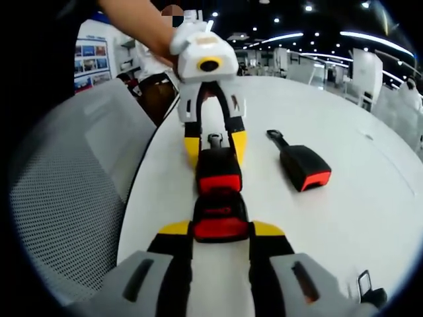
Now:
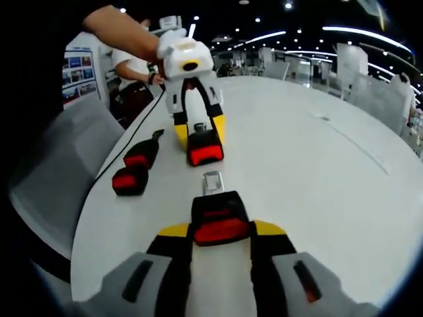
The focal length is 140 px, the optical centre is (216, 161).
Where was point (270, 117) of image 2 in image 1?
[329, 130]
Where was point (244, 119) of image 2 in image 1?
[310, 130]
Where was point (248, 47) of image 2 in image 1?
[263, 47]
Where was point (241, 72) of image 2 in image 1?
[257, 72]
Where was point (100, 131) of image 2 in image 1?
[128, 127]
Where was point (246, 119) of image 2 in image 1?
[312, 130]
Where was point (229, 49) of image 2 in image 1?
[245, 47]
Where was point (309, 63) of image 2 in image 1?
[323, 66]
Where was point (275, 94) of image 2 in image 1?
[315, 101]
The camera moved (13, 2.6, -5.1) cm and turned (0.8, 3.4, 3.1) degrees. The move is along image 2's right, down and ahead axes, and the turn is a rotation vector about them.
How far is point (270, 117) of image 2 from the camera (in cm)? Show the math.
Same point in image 1: (329, 130)
Lens distortion: too large to triangulate
Depth by eye ≈ 33.6 cm
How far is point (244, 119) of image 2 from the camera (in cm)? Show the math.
Same point in image 1: (310, 130)
Lens distortion: too large to triangulate
Depth by eye ≈ 33.3 cm
